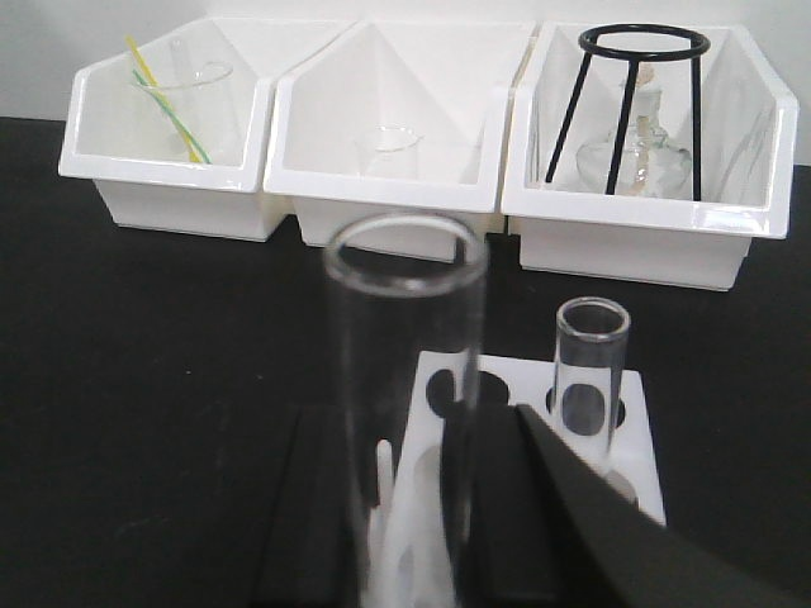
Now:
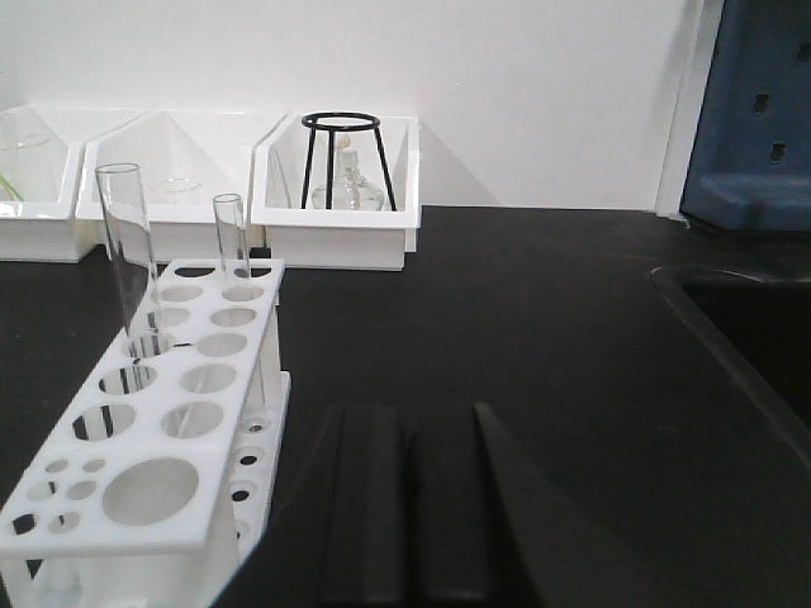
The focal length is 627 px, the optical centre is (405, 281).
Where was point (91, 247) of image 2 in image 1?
[281, 221]
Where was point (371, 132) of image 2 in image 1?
[688, 62]
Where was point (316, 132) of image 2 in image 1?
[593, 57]
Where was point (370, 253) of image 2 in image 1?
[682, 265]
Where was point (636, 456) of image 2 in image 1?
out of view
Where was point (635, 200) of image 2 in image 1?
out of view
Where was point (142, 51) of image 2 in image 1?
out of view
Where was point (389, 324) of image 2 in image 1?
[740, 417]
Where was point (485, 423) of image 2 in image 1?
on the gripper
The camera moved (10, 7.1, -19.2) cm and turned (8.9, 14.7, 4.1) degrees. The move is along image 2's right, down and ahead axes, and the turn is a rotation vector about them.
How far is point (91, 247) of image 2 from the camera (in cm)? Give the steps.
Same point in image 1: (281, 221)
Lens distortion: small
With the camera's turn undone = (281, 221) rotated by (-8.9, -14.7, -4.1) degrees = (100, 334)
Disparity in y = 334 - 247 = 87 px
Pixels from centre = 334 - 281 = 53 px
Depth = (focal length * move down - pixels from centre * move ahead) / disparity = (627 * 7.1 - 53 * (-19.2)) / 87 = (4451.7 - (-1017.6)) / 87 = 5469.3 / 87 = 62.9 cm
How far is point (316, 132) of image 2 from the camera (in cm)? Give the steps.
Same point in image 1: (593, 57)
Lens distortion: small
With the camera's turn undone = (593, 57) rotated by (-8.9, -14.7, -4.1) degrees = (411, 162)
Disparity in x = 411 - 316 = 95 px
Pixels from centre = 411 - 405 = 6 px
Depth = (focal length * move right - pixels from centre * move ahead) / disparity = (627 * 10 - 6 * (-19.2)) / 95 = (6270 - (-115.2)) / 95 = 6385.2 / 95 = 67.2 cm
